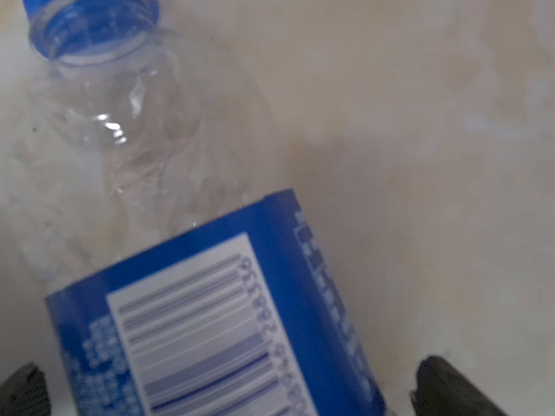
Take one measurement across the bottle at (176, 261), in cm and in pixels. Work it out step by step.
True span: about 4.7 cm
Opposite edges: (52, 318), (299, 207)
Apparent span = sqrt((299 - 52)^2 + (318 - 207)^2) = 271 px
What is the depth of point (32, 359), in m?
0.121
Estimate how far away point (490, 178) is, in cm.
11.6
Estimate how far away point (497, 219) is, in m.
0.114
